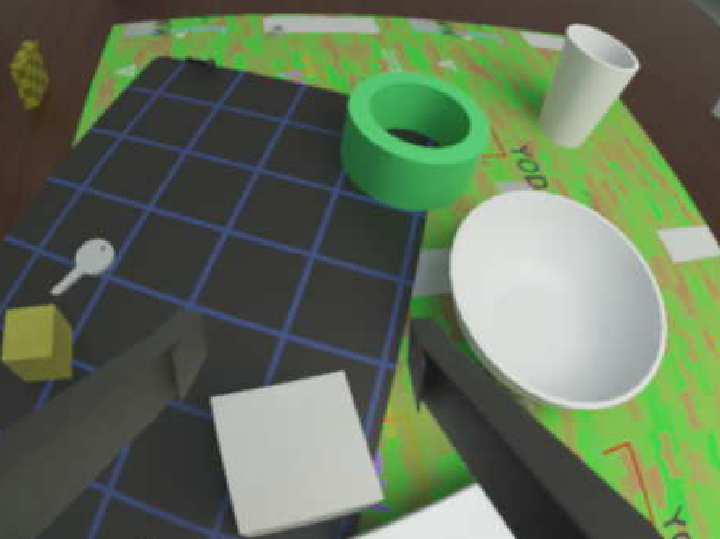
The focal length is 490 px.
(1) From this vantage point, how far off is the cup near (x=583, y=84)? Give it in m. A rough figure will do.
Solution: It's about 0.37 meters away.
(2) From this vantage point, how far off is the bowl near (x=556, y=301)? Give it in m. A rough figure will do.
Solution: It's about 0.32 meters away.
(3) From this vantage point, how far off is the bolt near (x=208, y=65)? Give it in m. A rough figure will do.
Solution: It's about 0.40 meters away.
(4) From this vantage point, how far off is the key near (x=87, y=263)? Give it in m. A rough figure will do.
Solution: It's about 0.28 meters away.
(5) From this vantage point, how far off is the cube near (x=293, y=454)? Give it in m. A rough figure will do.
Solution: It's about 0.19 meters away.
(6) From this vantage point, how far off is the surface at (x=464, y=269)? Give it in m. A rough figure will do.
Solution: It's about 0.30 meters away.
